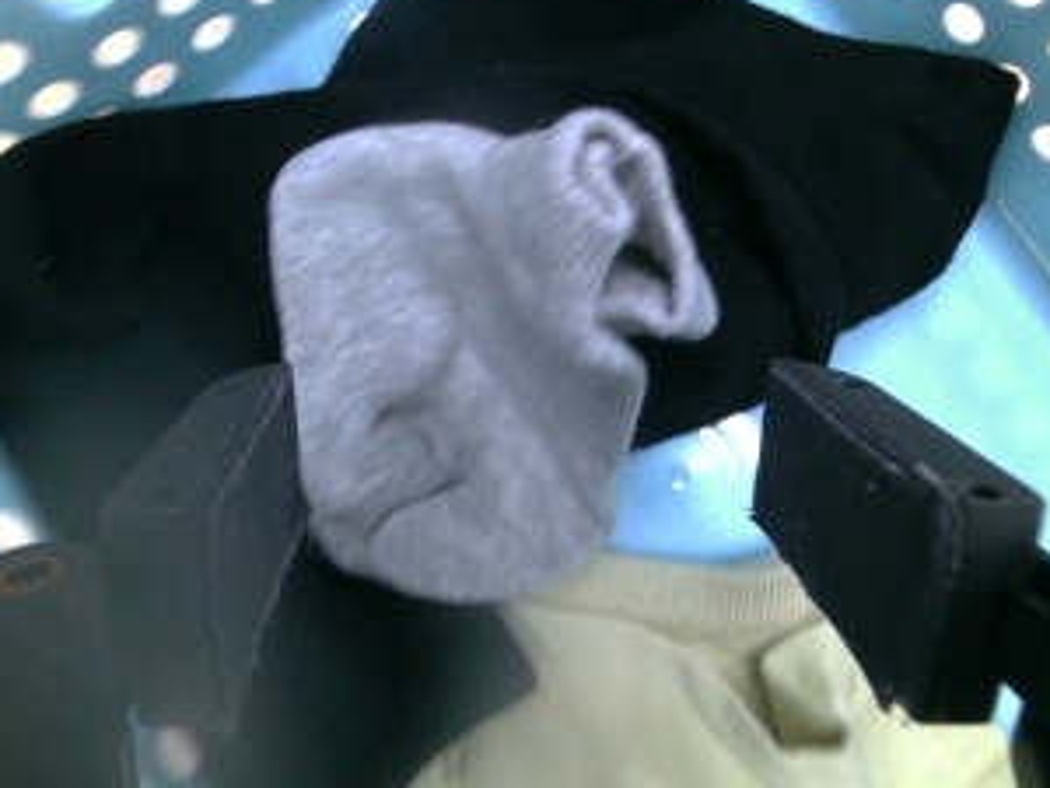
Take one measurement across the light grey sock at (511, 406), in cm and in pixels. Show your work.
Actual span ~ 9.3 cm
Edge pixels: (471, 127), (537, 585)
Apparent span = sqrt((537 - 471)**2 + (585 - 127)**2) = 463 px
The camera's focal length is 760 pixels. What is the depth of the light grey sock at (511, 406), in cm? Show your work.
Depth = focal length * actual span / apparent span = 760 * 9.3 / 463 = 15.3 cm
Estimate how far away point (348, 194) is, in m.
0.145
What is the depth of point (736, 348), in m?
0.150
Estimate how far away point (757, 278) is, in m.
0.149
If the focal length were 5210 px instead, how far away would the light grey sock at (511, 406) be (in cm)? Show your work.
Depth = focal length * actual span / apparent span = 5210 * 9.3 / 463 = 104.7 cm
